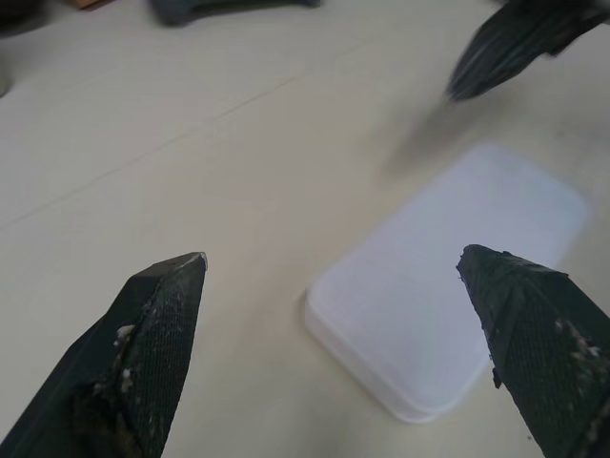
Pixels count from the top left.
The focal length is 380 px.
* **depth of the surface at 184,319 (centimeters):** 8.4
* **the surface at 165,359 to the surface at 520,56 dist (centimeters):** 22.5
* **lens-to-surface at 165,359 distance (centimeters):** 7.2
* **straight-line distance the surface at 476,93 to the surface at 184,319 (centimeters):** 19.9
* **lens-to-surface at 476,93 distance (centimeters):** 20.7
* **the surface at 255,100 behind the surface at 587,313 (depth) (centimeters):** 26.2
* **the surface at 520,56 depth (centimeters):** 19.9
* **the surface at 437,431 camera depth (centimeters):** 17.0
